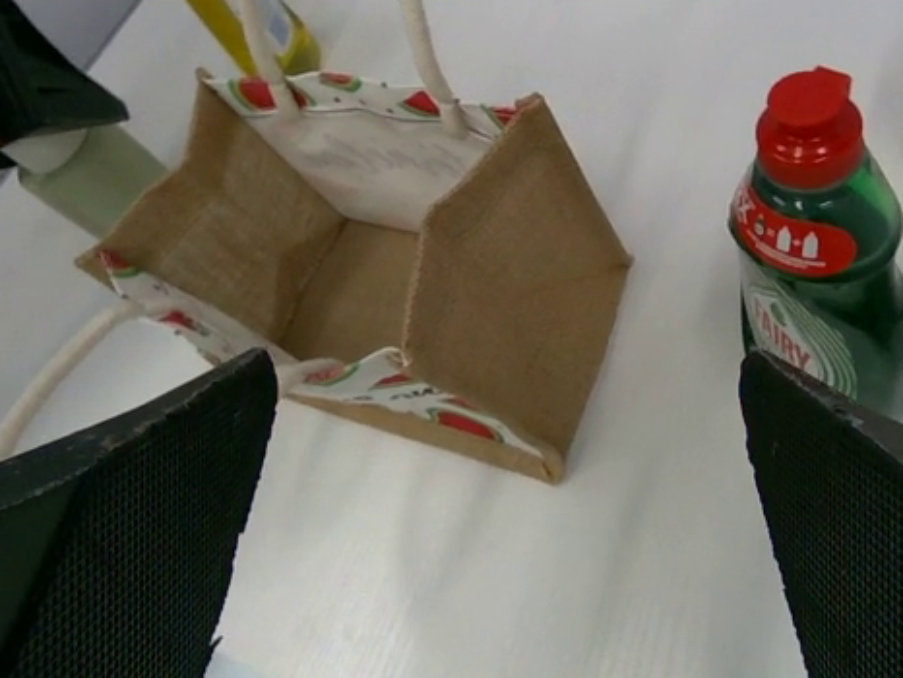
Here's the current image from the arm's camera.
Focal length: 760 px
- measured depth of the red cap @ <809, 132> (m): 0.212
- measured depth of the canvas bag (m): 0.318
- measured depth of the dark green bottle (m): 0.229
- the red cap @ <809, 132> est. width (m): 0.029
